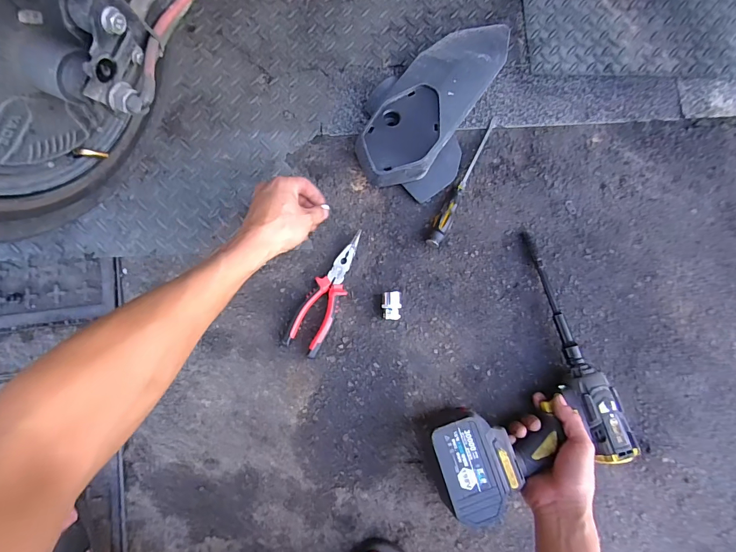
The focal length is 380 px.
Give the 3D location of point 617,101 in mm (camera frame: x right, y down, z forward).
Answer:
(415, -290, 631)

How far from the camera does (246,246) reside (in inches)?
16.42

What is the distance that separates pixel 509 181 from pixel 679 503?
0.497 m

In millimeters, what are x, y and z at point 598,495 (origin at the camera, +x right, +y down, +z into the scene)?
(311, 296, 512)

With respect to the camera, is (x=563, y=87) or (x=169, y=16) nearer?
(x=169, y=16)

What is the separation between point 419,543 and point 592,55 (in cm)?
79.3

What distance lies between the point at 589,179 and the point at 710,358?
308 mm

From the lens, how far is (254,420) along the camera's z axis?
0.530 metres

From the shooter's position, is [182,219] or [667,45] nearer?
[182,219]

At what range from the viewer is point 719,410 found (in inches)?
20.66

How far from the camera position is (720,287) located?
571mm

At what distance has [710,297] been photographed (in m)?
0.568

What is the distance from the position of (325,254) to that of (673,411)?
53.6 cm

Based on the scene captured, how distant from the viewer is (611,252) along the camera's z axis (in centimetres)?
57.7

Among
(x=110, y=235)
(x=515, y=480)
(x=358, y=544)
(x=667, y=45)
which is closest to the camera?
(x=515, y=480)

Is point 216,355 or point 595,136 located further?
point 595,136

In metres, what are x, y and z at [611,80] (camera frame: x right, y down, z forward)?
(0.406, -0.325, 0.632)

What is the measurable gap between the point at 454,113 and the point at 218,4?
41.4 cm

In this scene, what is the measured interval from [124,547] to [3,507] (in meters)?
0.384

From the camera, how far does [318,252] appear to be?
0.571 metres

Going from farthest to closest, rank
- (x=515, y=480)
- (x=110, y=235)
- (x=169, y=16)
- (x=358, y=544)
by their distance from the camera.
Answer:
(x=110, y=235), (x=358, y=544), (x=515, y=480), (x=169, y=16)

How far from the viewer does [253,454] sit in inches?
20.57

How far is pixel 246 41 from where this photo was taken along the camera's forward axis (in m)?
0.601
